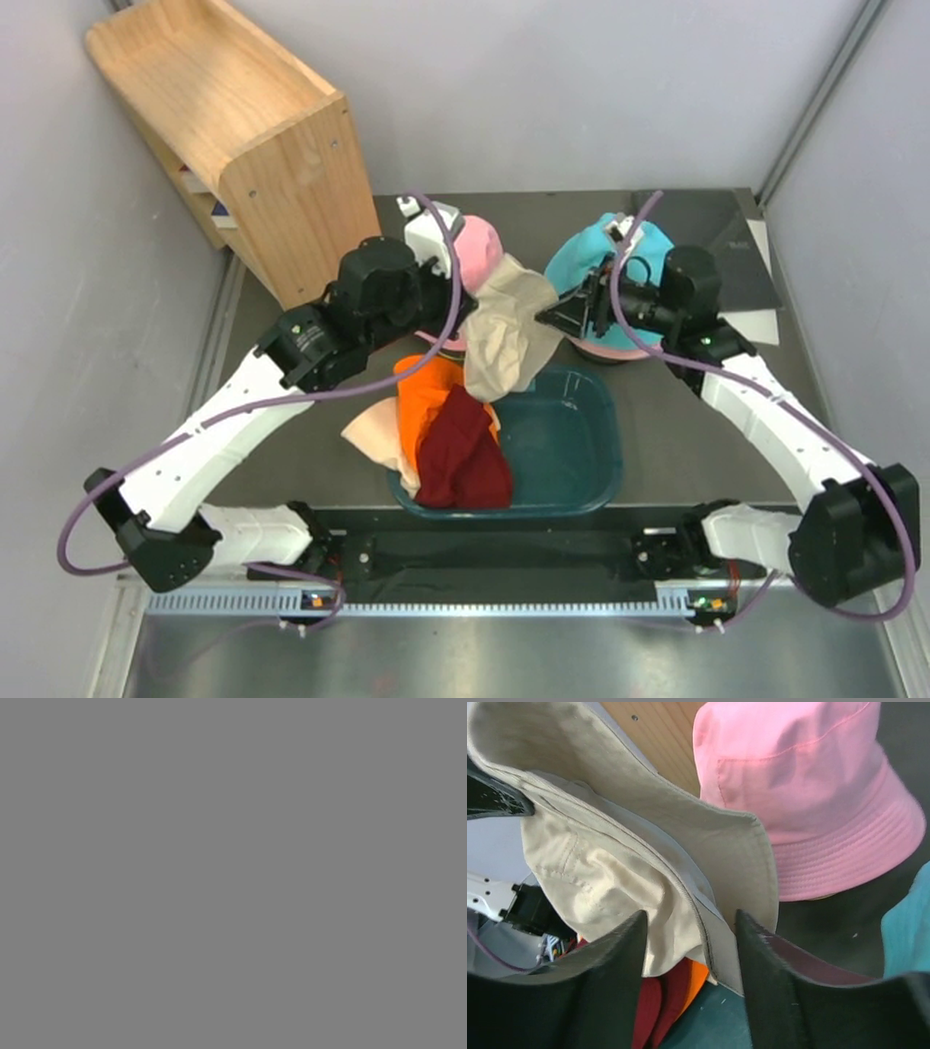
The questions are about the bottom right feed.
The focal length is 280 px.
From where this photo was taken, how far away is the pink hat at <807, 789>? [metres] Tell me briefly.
Looking through the camera, the pink hat at <807, 789> is about 0.223 m away.

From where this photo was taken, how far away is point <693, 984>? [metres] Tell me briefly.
Looking through the camera, point <693, 984> is about 0.369 m away.

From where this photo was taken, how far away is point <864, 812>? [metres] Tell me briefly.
Looking through the camera, point <864, 812> is about 0.254 m away.

